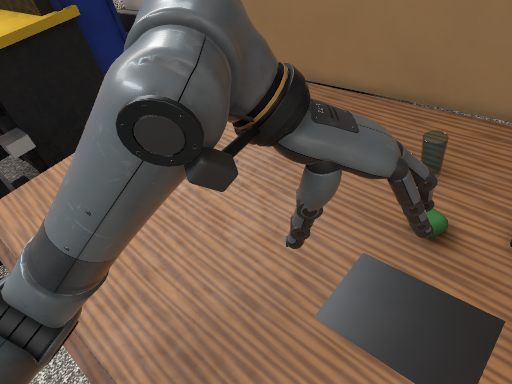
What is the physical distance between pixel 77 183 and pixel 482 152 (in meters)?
0.80

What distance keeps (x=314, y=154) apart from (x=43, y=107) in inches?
93.89

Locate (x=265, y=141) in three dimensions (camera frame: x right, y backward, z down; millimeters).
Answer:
(7, -274, -37)

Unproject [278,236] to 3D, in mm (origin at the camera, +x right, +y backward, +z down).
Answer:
(43, -711, 85)

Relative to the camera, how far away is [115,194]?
0.22 metres

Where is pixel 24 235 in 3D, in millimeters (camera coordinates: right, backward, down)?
(-536, -859, 101)

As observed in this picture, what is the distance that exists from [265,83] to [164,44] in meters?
0.08

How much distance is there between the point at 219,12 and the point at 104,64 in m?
2.52

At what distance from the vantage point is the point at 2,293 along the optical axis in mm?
360

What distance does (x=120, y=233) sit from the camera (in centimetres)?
26.4

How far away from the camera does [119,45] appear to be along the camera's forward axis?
245.8cm

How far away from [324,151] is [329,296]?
0.39 metres

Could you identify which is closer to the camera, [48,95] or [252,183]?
[252,183]

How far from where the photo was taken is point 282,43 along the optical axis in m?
1.12

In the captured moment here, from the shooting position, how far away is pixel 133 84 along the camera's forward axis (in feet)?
0.59

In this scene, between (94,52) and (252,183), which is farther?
(94,52)

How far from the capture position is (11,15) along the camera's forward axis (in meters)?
2.28

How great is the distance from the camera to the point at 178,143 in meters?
0.19

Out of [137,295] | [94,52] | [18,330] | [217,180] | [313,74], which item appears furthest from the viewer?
[94,52]

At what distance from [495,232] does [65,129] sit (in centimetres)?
240.2

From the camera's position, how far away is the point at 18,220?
90.6 centimetres

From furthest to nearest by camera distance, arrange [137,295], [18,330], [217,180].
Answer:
[137,295] > [18,330] > [217,180]
